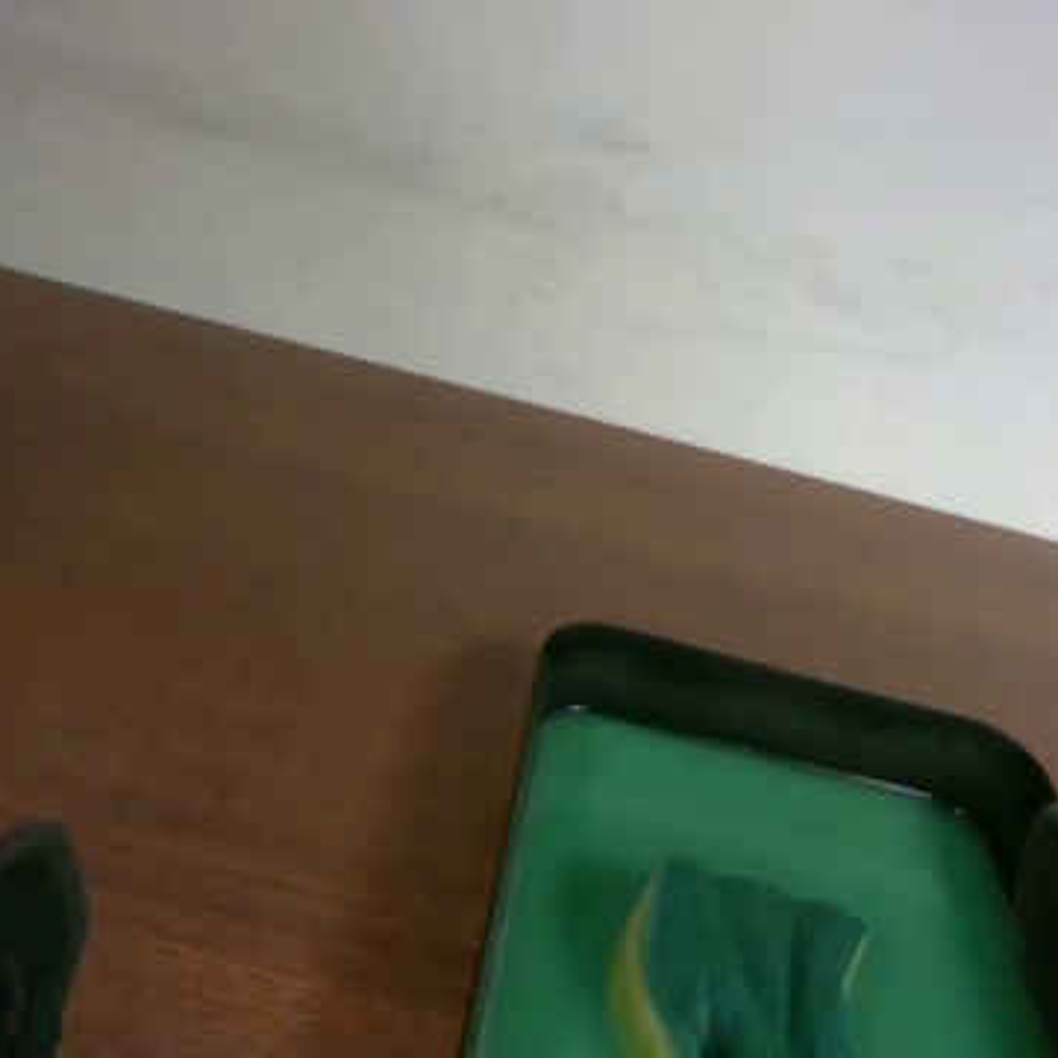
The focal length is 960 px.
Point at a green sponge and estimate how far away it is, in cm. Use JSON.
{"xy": [736, 956], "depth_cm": 25.8}
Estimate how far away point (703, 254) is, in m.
0.58
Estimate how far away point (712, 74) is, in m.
0.54
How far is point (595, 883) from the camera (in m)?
0.30
